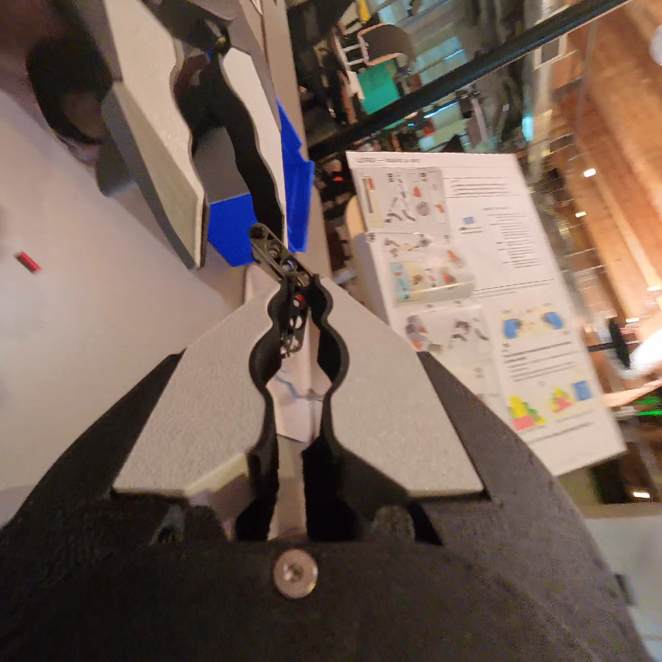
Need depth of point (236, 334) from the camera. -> 9.8 cm
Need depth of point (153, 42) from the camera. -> 12.8 cm
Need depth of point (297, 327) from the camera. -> 14.0 cm
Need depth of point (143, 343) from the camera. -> 31.5 cm
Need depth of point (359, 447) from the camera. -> 7.2 cm
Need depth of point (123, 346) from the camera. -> 29.5 cm
